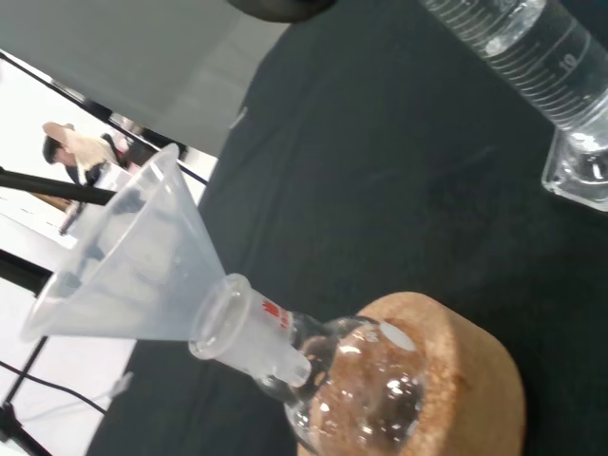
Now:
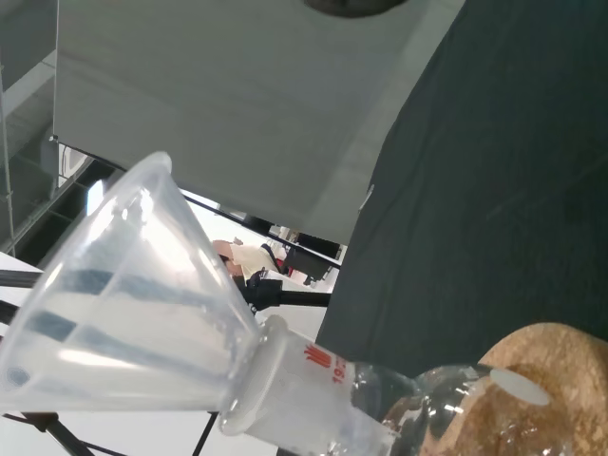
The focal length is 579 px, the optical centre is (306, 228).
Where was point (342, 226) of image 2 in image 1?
[196, 131]
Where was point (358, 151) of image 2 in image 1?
[224, 58]
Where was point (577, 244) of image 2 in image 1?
[434, 225]
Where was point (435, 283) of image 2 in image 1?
[310, 226]
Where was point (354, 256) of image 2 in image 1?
[224, 176]
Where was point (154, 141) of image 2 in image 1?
out of view
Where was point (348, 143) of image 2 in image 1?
[214, 47]
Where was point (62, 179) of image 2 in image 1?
out of view
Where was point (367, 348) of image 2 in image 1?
[236, 269]
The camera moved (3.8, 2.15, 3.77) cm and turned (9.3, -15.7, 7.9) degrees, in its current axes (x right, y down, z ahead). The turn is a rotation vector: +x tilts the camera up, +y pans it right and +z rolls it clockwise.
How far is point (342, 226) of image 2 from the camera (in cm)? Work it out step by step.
Same point in image 1: (196, 131)
Lens distortion: small
Without the rotation = (196, 131) rotated by (-9.3, 15.7, -7.9) degrees = (351, 232)
Disparity in x = 351 - 342 = 9 px, too small to triangulate
Estimated depth: about 215.0 cm
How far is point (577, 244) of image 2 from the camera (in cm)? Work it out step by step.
Same point in image 1: (434, 225)
Lens distortion: small
Without the rotation = (434, 225) rotated by (-9.3, 15.7, -7.9) degrees = (623, 293)
Disparity in y = 293 - 244 = 49 px
Pixels from centre = 293 - 228 = 65 px
Depth = (focal length * move down - pixels from centre * move ahead) / disparity = (579 * 2.15 - 65 * 3.77) / 49 = (1244.85 - 245.05) / 49 = 999.8 / 49 = 20.4 cm
